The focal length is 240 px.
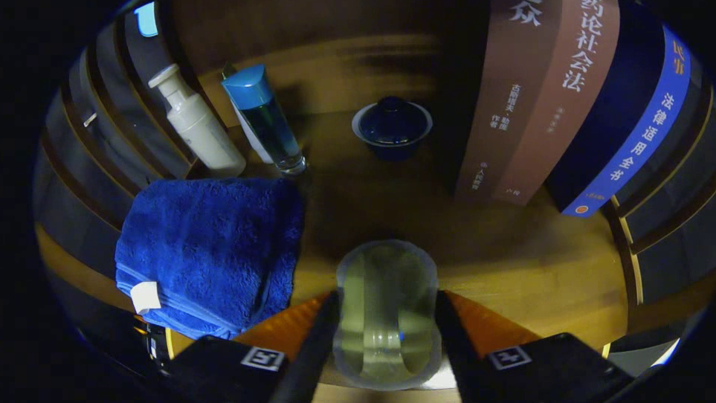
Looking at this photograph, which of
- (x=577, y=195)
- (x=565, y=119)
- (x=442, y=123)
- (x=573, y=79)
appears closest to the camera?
(x=573, y=79)

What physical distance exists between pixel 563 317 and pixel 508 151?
165 millimetres

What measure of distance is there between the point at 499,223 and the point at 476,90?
135 millimetres

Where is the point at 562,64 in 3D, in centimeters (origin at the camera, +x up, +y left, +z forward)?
(8.3, -10.0, 7.0)

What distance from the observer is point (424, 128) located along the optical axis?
204 mm

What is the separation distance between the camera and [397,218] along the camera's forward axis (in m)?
0.21

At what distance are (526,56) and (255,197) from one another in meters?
0.20

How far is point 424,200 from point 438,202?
1.3 centimetres

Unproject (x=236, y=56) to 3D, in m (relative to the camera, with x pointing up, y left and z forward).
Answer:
(0.204, 0.161, 0.223)

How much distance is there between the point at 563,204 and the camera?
6.70 inches

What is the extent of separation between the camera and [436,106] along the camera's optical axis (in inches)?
10.85

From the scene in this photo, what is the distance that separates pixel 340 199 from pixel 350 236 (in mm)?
44

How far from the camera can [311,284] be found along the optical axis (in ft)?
0.61

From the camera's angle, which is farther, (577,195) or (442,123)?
(442,123)

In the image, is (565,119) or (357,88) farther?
(357,88)

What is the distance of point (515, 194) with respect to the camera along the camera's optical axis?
18.1 cm

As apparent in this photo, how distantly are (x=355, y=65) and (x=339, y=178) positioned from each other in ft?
0.50

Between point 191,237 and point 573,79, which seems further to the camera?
point 191,237

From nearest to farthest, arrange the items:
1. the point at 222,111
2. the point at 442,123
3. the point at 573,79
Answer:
the point at 573,79, the point at 442,123, the point at 222,111

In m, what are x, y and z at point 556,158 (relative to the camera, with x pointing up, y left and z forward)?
(0.036, -0.141, 0.130)

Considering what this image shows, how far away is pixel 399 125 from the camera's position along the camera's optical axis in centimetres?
20.3

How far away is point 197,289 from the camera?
132 mm

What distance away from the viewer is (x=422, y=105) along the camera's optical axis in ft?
0.91
